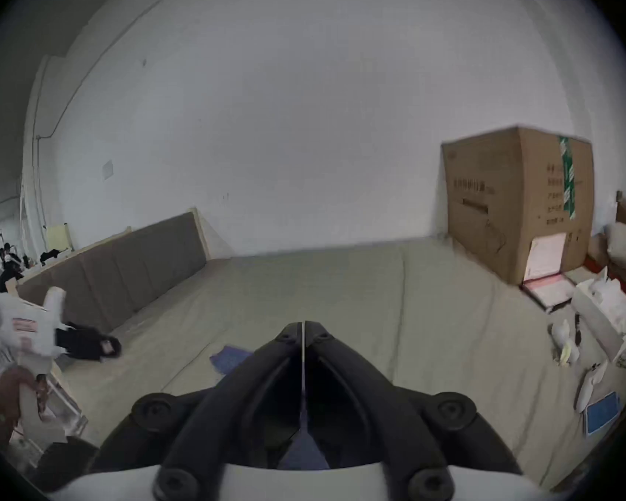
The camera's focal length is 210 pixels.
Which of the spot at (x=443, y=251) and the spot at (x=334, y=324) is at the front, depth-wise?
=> the spot at (x=334, y=324)
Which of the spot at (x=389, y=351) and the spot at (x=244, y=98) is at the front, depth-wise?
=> the spot at (x=389, y=351)
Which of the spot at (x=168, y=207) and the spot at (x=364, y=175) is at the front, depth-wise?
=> the spot at (x=364, y=175)
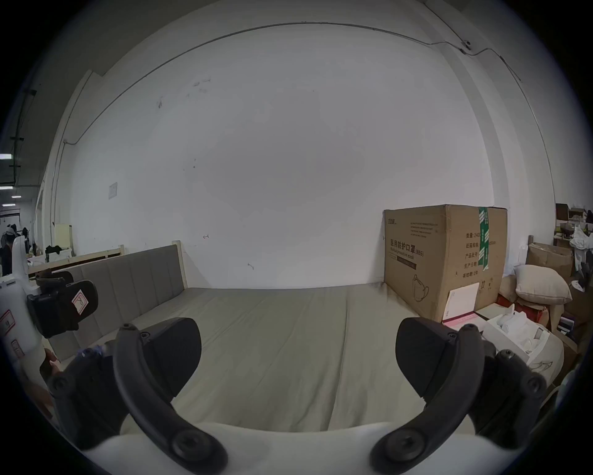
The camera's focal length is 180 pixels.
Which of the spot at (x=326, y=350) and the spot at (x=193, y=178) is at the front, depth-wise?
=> the spot at (x=326, y=350)
